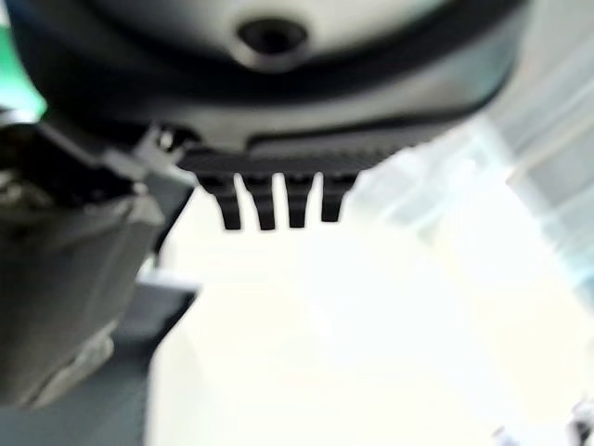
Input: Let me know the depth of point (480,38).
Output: 4 cm
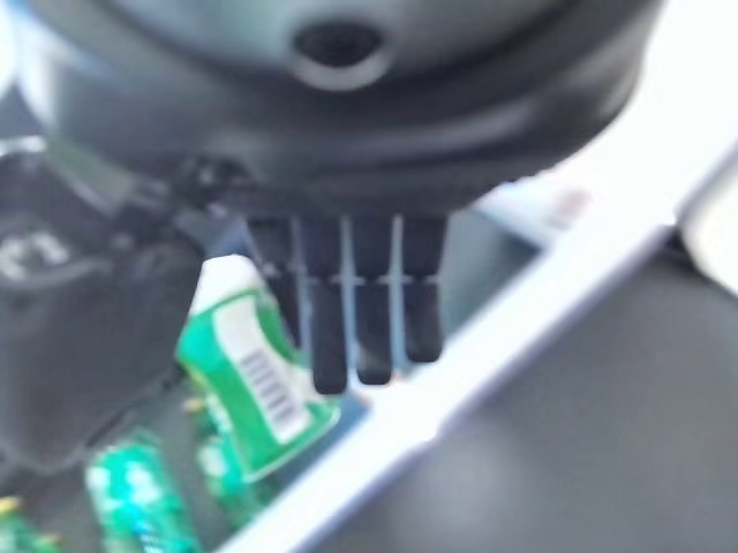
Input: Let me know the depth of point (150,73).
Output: 4 cm
